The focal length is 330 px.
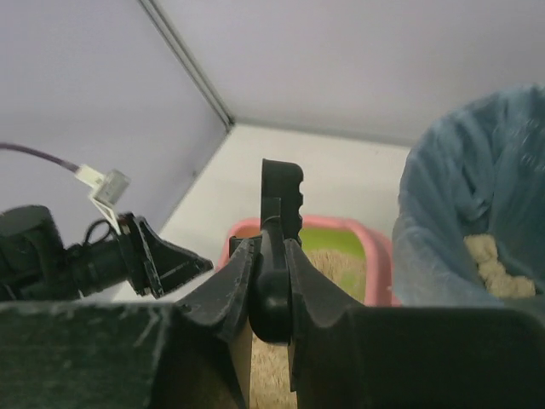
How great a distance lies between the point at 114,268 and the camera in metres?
0.386

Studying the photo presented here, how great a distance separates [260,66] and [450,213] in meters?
0.527

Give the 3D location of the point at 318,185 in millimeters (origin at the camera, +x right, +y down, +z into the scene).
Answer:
(94, -45, 696)

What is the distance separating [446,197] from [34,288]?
1.473 ft

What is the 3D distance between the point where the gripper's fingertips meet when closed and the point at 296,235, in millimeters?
51

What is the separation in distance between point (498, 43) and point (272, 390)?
58.1cm

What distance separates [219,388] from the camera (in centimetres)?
6.1

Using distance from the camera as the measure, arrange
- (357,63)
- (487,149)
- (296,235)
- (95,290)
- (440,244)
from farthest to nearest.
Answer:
1. (357,63)
2. (95,290)
3. (487,149)
4. (440,244)
5. (296,235)

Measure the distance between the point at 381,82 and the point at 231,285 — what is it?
597 millimetres

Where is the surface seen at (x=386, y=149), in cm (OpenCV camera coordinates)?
(23.1, -11.8, 68.1)

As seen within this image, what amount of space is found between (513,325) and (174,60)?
2.978ft

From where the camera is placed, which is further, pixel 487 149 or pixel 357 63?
pixel 357 63

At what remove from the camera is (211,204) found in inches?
31.13

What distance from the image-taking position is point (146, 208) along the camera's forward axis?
33.99 inches

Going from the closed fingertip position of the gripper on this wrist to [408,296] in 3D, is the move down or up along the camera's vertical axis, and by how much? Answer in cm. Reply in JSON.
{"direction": "down", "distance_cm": 5.9}

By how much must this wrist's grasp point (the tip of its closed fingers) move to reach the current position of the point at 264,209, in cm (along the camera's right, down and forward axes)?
(-0.4, -1.6, 4.7)

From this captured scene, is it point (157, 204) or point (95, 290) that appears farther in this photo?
point (157, 204)

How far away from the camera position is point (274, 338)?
0.311 feet

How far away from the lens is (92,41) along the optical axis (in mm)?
660

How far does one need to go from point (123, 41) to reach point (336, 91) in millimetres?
469

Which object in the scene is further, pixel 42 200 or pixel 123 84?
pixel 123 84

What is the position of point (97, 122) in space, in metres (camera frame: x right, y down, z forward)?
(-0.379, -0.182, 0.708)

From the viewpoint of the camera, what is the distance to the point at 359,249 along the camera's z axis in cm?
54.0

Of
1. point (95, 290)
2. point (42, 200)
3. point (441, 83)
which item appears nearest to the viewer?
point (95, 290)

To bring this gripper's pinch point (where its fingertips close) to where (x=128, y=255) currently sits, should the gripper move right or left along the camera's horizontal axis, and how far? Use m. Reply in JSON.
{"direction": "left", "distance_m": 0.169}

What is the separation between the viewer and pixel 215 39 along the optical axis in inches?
28.60

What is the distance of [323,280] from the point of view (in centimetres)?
9.5
